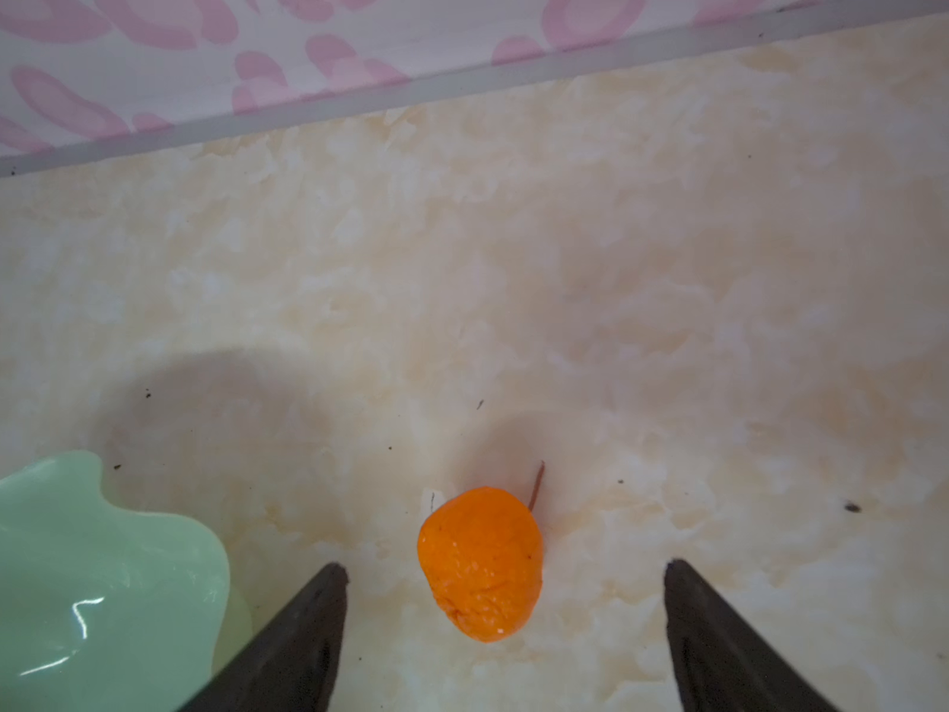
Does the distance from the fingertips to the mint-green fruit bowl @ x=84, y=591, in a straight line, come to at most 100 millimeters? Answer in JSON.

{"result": false}

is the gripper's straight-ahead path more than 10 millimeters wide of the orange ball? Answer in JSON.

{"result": true}

